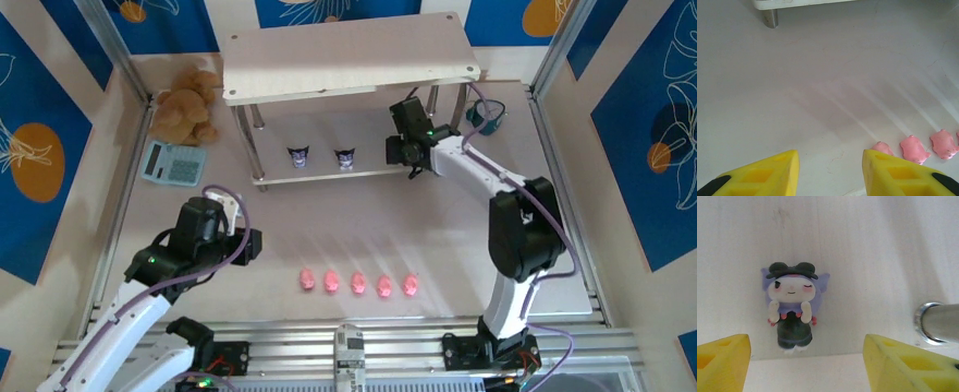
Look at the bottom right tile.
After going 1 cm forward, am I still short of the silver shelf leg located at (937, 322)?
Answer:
Yes
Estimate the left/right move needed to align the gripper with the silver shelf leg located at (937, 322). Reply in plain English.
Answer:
8.6 cm to the right, more or less.
